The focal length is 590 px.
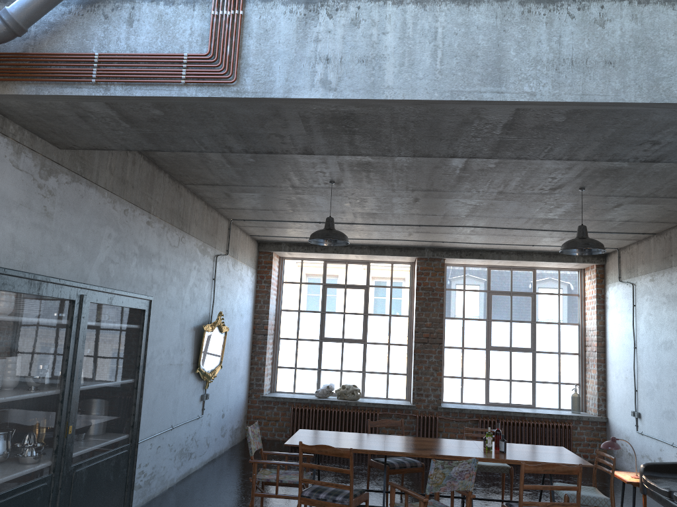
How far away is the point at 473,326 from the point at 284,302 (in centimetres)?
401

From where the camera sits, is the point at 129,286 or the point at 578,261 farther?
the point at 578,261

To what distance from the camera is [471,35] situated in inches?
138

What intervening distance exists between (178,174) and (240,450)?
5.34 metres

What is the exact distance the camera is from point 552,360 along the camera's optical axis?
470 inches

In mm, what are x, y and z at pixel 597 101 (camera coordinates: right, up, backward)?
(1490, 877, -3374)

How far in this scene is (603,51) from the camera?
3415 millimetres

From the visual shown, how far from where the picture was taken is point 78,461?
421cm

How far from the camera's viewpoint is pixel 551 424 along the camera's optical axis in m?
10.8

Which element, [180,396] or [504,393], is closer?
[180,396]

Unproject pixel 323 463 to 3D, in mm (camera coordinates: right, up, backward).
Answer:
(-242, -3409, -9522)

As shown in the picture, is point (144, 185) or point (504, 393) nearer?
point (144, 185)

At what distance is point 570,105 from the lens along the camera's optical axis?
136 inches

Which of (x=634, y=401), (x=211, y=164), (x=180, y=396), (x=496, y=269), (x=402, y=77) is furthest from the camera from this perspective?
(x=496, y=269)

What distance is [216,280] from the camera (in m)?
9.22

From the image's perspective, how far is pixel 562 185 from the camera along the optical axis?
6773mm

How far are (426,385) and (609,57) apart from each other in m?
8.72

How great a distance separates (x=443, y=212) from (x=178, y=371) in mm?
4297

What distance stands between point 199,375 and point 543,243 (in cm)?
633

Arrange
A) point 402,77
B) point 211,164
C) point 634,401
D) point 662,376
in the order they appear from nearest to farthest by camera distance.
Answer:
point 402,77
point 211,164
point 662,376
point 634,401

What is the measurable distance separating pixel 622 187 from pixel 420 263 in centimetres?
527

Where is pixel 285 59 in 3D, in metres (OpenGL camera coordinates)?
(-0.33, 1.19, -3.58)

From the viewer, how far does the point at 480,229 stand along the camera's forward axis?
31.3ft
